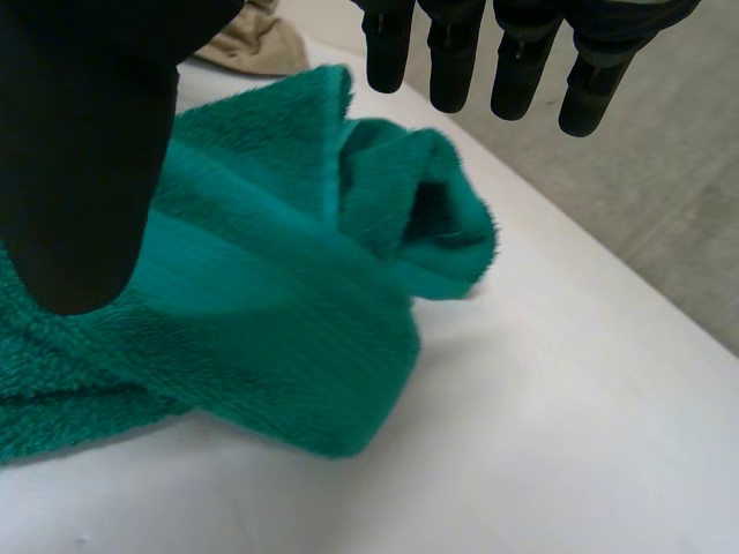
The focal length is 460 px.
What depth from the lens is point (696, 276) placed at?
50.6 centimetres

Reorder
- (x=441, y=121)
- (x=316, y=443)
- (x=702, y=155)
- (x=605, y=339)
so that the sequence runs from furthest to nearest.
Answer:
(x=441, y=121), (x=702, y=155), (x=605, y=339), (x=316, y=443)

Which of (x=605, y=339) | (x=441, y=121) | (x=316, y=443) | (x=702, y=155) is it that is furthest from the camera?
(x=441, y=121)

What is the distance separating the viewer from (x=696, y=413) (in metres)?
0.349

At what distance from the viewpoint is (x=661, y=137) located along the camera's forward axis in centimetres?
52.2

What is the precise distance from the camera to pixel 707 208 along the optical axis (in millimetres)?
494

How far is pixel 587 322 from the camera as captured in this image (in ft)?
1.259

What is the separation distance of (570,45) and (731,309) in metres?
0.373

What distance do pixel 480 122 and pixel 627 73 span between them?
0.208 m

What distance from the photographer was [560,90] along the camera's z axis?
1.976 feet

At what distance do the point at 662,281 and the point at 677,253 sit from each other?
3.6cm

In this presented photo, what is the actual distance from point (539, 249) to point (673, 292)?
19.6cm

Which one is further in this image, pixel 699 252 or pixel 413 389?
pixel 699 252

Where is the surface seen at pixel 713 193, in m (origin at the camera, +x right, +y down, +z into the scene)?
(0.378, -0.087, 0.489)

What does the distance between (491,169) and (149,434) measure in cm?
54.6

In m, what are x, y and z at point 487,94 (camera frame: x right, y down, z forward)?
(0.185, -0.271, 0.685)

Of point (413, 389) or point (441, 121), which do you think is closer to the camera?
point (413, 389)

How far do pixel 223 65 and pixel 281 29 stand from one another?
0.084 meters

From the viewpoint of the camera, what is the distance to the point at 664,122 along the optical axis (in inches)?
20.37

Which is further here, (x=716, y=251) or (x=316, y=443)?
(x=716, y=251)

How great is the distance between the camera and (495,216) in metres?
0.483

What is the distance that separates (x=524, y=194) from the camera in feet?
1.948

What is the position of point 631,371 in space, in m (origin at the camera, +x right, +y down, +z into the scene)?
(0.208, 0.077, 0.354)
